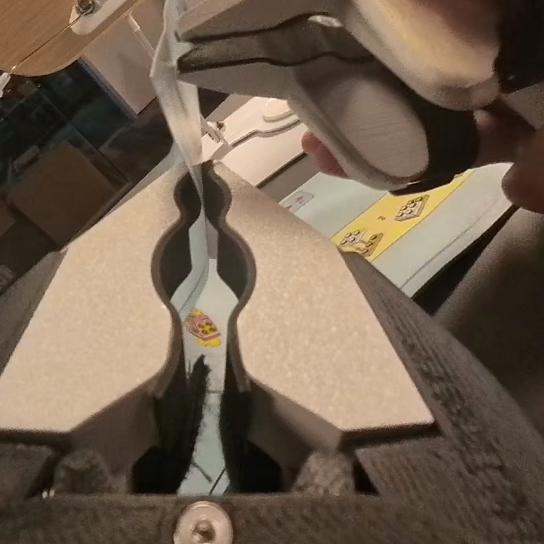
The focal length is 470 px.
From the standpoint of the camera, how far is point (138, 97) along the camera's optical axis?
371.9 cm

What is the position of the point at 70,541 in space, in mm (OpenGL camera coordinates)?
(-22, -28, -51)

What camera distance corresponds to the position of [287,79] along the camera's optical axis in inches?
5.49

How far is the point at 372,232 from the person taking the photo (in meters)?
0.240

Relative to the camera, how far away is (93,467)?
6.0 cm

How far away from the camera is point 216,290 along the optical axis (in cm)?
27.4

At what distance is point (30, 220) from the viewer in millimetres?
2611

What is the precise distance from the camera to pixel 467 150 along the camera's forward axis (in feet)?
0.513

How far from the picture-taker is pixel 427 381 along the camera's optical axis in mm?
77

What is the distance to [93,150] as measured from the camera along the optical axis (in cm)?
278.9
